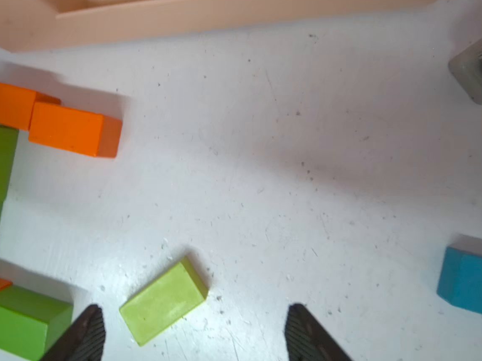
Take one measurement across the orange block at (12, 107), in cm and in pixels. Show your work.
Real size ≈ 2.9 cm
Edge pixels: (8, 126), (18, 87)
Size in the image = √((18 − 8)² + (126 − 87)²) = 40 px
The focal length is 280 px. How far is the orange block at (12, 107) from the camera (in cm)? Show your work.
Depth = focal length × real size / size in the image = 280 × 2.9 / 40 = 20.3 cm
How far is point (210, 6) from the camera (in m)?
0.183
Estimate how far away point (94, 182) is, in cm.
23.1
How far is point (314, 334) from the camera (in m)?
0.077
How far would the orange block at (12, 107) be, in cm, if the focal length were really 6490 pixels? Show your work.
Depth = focal length × real size / size in the image = 6490 × 2.9 / 40 = 470.5 cm
